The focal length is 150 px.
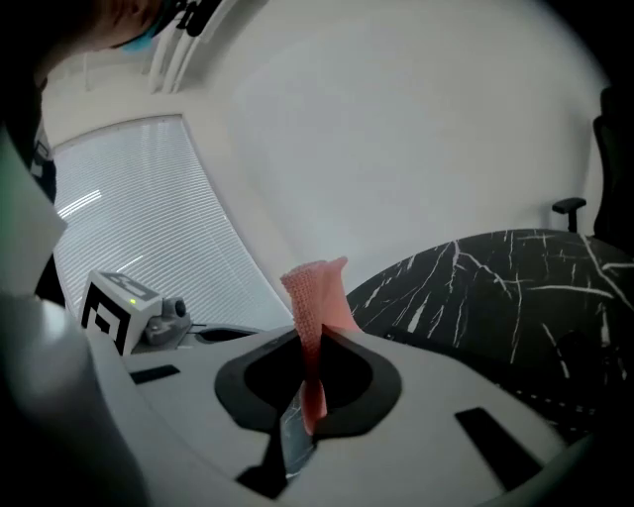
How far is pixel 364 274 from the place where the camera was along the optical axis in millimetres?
891

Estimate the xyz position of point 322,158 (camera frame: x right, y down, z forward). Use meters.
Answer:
(0.021, -0.487, 0.706)

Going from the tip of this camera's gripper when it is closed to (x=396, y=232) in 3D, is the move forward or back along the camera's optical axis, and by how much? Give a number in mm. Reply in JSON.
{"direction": "forward", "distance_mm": 578}

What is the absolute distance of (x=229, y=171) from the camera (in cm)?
96.6

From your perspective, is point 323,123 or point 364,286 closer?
point 364,286

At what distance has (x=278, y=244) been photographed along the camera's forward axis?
113.6 centimetres

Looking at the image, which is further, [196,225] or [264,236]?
[264,236]

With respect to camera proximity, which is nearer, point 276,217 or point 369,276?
point 369,276

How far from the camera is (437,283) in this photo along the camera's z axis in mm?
290

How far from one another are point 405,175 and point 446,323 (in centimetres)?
59.9

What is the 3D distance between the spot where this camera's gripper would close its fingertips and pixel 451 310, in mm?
280

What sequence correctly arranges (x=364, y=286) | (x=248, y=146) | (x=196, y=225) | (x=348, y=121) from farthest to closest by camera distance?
1. (x=248, y=146)
2. (x=196, y=225)
3. (x=348, y=121)
4. (x=364, y=286)

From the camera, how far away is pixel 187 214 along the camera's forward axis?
2.474ft

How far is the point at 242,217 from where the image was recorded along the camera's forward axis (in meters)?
1.005

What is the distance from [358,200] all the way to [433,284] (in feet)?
1.782

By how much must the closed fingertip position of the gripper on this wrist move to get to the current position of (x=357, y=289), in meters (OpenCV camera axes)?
(0.131, 0.068, 0.357)

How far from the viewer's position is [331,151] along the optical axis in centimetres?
66.4

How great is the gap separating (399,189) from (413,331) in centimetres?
59.3

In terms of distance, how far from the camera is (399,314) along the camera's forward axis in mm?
285

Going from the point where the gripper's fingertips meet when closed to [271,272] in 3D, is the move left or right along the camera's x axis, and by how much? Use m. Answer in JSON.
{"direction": "left", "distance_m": 0.338}

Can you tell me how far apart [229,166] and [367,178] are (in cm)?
102.4

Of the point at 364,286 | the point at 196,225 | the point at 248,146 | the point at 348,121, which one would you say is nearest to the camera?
the point at 364,286

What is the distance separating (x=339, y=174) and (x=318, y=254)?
52.2 centimetres

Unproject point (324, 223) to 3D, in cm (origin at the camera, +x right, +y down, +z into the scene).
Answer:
(3.5, -17.2, 87.8)

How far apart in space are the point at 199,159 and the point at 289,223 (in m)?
0.864

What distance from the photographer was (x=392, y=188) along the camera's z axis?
60.8cm

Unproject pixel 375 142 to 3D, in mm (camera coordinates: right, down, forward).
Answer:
(253, -486, 549)
